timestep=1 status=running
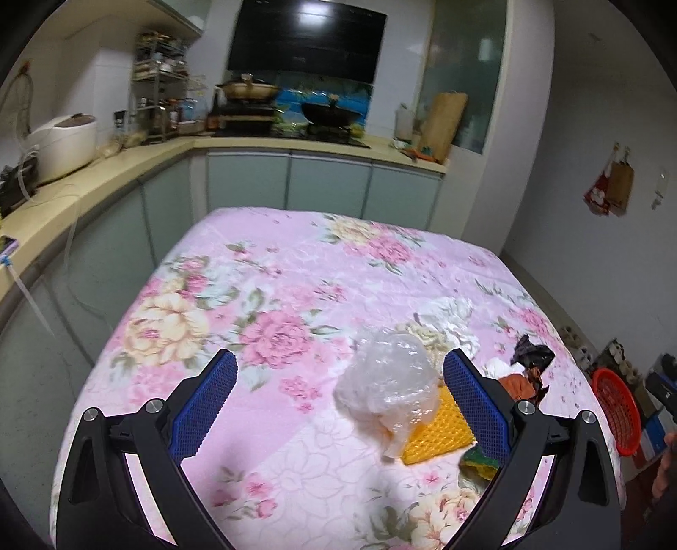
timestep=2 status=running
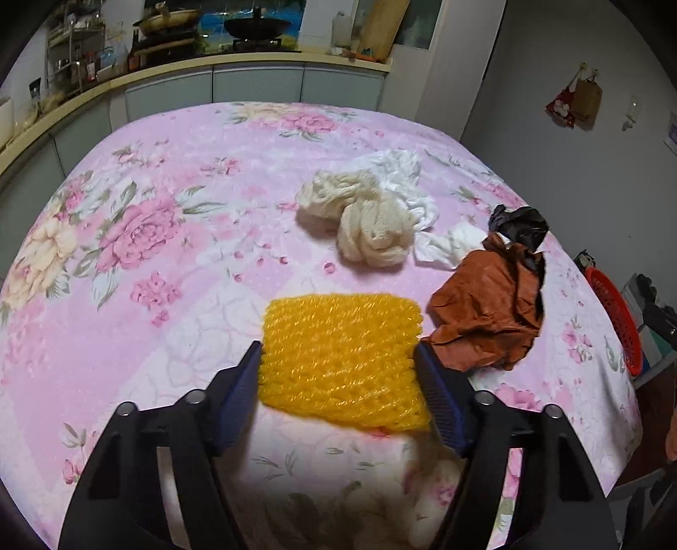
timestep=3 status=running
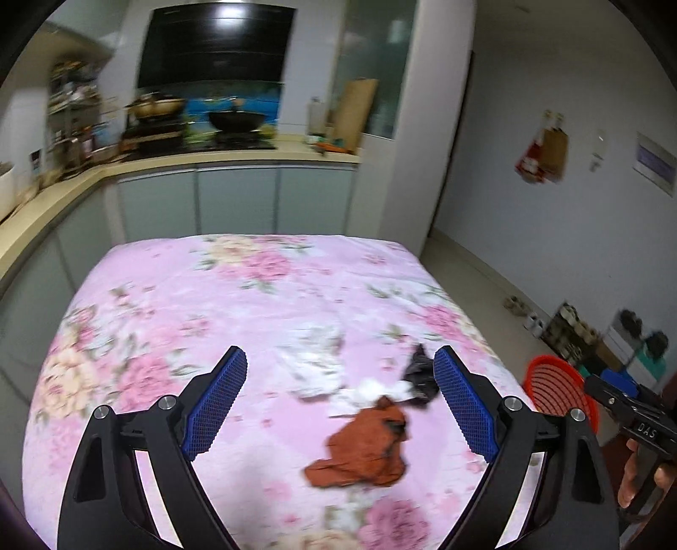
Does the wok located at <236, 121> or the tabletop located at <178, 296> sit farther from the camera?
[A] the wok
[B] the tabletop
A
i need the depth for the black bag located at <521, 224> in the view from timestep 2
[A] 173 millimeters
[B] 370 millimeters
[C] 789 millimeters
A
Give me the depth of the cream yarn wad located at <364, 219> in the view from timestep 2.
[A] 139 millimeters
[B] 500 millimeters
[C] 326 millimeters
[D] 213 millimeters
A
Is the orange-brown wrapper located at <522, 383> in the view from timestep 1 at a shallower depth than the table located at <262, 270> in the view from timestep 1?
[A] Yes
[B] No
A
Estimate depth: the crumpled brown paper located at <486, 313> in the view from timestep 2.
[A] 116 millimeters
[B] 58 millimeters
A
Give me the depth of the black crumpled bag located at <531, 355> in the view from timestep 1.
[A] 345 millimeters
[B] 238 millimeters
B
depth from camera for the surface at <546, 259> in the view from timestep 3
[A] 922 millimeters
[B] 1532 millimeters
B
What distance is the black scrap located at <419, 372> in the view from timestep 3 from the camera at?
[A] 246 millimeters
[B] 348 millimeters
A
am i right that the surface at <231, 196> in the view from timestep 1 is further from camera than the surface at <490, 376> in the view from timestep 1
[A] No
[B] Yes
B
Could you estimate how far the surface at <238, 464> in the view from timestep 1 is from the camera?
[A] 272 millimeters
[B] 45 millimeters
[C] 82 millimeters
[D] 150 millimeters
D
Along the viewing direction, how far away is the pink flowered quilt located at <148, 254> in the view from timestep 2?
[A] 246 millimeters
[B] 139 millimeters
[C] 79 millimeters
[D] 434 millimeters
B
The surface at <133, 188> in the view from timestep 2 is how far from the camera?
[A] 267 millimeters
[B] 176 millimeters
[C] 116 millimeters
B
